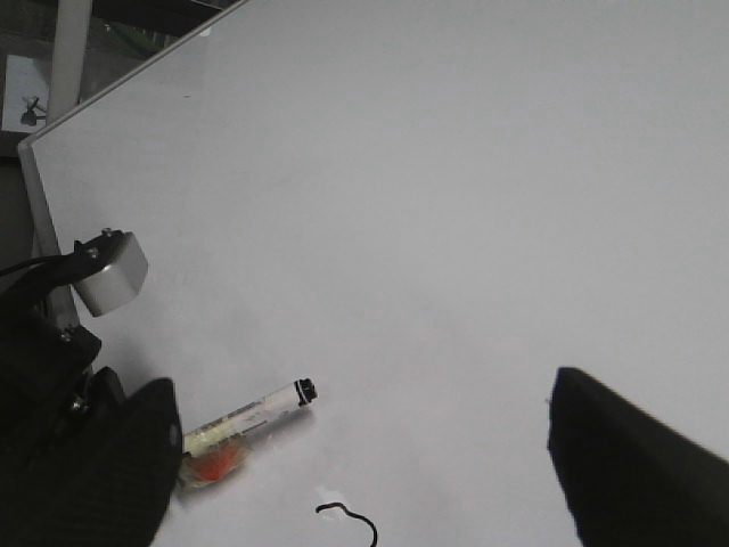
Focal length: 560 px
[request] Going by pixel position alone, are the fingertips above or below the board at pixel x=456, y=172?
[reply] Below
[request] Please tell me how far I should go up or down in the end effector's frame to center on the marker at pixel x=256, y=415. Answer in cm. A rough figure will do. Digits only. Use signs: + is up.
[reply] -14
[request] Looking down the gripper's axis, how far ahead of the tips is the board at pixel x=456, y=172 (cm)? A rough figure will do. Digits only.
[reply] 35
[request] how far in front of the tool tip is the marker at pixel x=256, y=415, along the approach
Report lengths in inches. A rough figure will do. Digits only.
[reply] 8
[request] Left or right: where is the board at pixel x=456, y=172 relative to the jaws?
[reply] right
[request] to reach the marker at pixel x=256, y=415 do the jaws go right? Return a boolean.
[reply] False
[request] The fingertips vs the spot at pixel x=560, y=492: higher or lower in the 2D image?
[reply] Higher
